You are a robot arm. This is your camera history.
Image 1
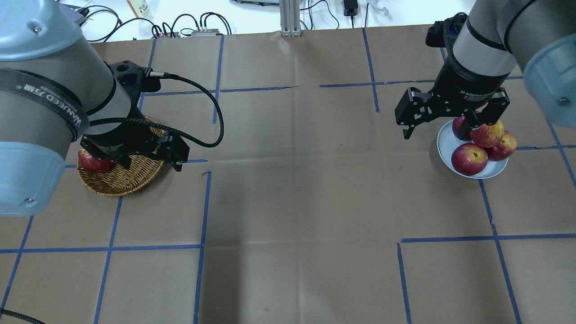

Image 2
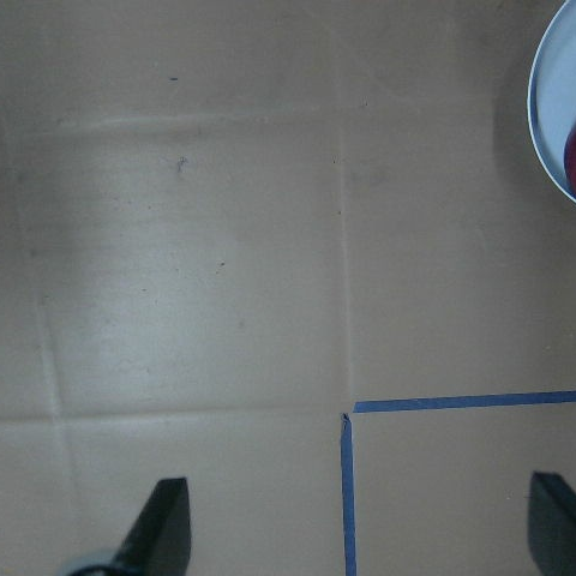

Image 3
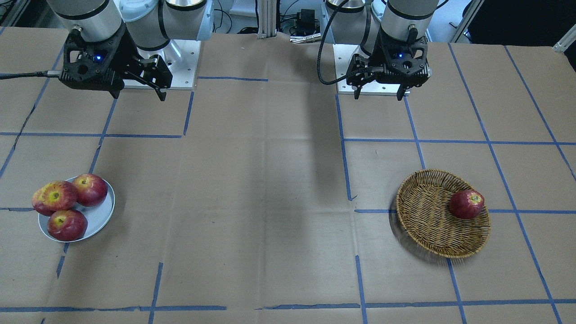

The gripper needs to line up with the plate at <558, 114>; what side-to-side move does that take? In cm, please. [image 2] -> Right: 16.6 cm.
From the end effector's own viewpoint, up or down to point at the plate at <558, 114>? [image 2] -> Up.
